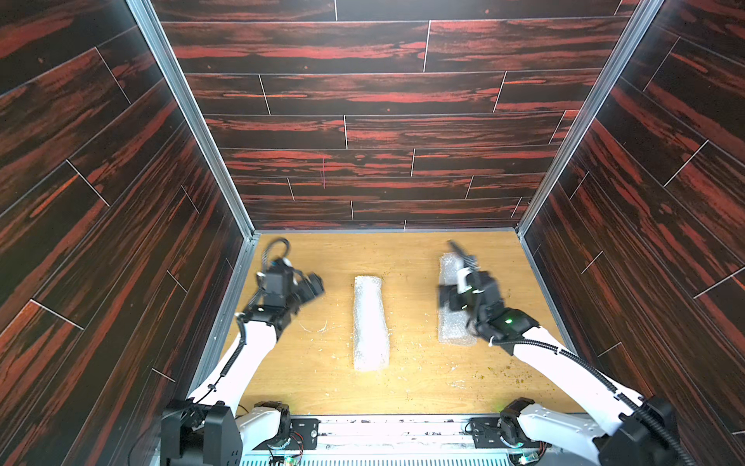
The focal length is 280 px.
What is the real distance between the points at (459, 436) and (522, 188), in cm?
89.3
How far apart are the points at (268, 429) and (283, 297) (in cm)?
28.0
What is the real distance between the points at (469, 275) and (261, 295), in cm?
46.6
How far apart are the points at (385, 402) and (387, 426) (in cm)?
5.9
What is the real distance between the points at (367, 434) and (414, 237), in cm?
74.3
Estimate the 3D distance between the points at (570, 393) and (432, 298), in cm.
54.6
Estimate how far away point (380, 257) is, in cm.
114.1
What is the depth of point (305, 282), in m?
0.751
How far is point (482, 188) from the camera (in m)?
1.094
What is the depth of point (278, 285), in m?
0.627
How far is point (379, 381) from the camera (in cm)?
84.2
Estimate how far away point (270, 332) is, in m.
0.554
